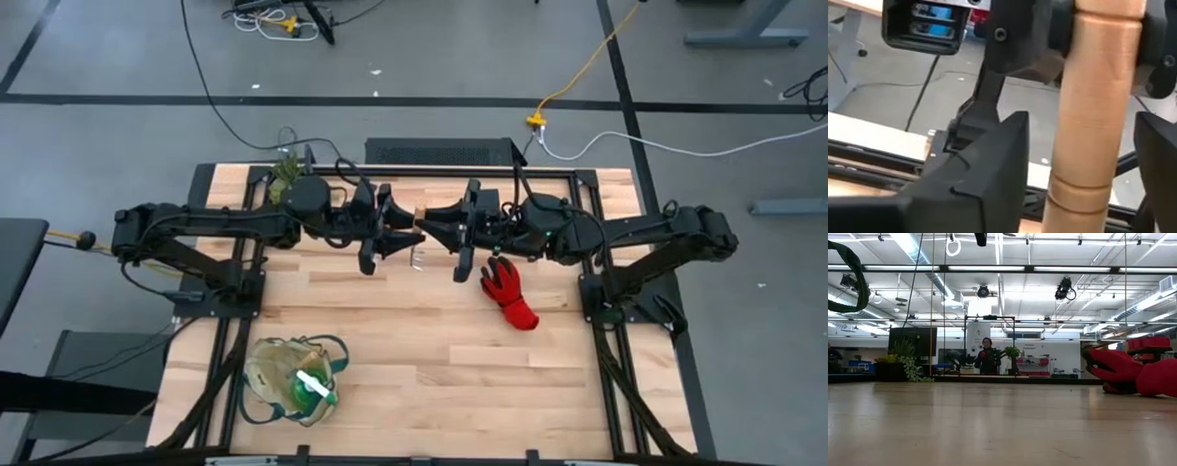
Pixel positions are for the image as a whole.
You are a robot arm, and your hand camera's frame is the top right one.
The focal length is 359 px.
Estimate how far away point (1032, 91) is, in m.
3.813
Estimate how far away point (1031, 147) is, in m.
2.702
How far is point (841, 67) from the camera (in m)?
2.510
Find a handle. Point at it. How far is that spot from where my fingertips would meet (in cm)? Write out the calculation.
Where the fingertips would meet: pixel (1085, 130), depth ≈ 11.0 cm
Handle: pixel (1099, 32), depth ≈ 8.3 cm
Forward = object depth - fingertip depth = 8.3 - 11.0 = -2.7 cm
Right of the fingertips ≈ 0.1 cm
Down from the fingertips ≈ -2.7 cm
Distance = sqrt(forward^2 + right^2 + down^2) = sqrt((-2.7)^2 + 0.1^2 + (-2.7)^2) = 3.8 cm
